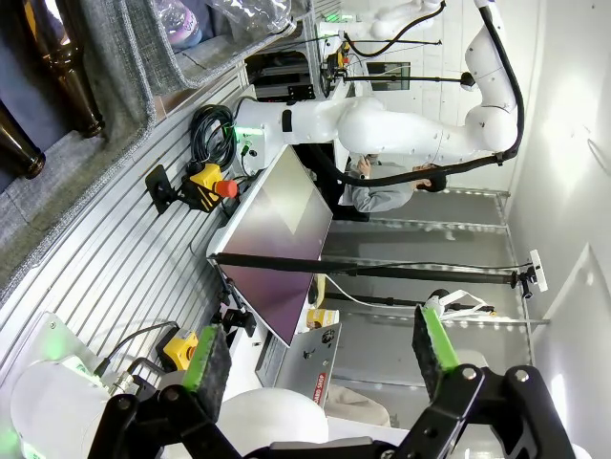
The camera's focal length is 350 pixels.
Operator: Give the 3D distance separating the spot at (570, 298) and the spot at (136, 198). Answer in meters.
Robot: 2.829 meters
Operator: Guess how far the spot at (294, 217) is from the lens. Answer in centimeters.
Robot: 109.0 centimeters
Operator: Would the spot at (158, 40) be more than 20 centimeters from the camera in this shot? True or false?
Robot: true
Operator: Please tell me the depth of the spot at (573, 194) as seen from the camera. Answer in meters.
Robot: 2.091 meters
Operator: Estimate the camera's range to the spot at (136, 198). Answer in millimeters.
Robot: 569 millimeters
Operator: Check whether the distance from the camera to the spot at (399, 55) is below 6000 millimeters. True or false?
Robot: true
